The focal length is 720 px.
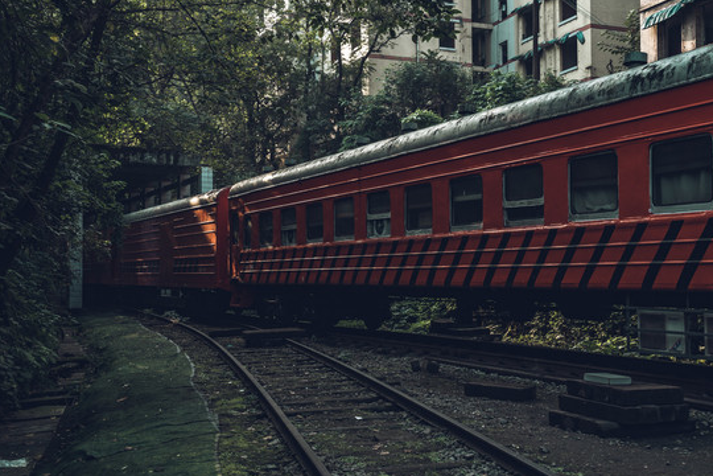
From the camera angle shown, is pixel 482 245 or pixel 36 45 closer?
pixel 36 45

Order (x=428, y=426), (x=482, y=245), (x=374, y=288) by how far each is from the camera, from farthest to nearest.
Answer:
(x=374, y=288) → (x=482, y=245) → (x=428, y=426)

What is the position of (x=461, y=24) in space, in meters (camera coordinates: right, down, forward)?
(5.38, -10.92, 36.76)

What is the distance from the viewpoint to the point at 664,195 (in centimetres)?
703

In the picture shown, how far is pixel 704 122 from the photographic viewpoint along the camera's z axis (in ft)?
21.4

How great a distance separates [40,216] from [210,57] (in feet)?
11.1

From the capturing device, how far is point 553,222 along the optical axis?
817 centimetres

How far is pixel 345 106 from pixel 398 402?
78.3ft

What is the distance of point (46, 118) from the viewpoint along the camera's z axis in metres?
6.09

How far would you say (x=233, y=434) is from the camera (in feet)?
21.3

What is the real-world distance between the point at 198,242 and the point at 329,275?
265 inches

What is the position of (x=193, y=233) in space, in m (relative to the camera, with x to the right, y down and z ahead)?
(-4.18, -0.12, 18.73)

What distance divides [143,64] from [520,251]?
5.74 meters

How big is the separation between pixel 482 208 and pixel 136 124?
308 inches

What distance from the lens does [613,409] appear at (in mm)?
5912

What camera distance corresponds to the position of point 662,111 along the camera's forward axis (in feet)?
22.8

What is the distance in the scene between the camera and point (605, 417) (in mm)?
5992

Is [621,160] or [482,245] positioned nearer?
[621,160]

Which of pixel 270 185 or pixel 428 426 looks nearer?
pixel 428 426

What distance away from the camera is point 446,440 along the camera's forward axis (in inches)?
230

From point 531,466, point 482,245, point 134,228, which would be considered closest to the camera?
point 531,466

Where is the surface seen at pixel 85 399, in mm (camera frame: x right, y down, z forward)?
(-3376, 2015, 9144)

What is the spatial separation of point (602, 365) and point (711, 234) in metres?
2.58
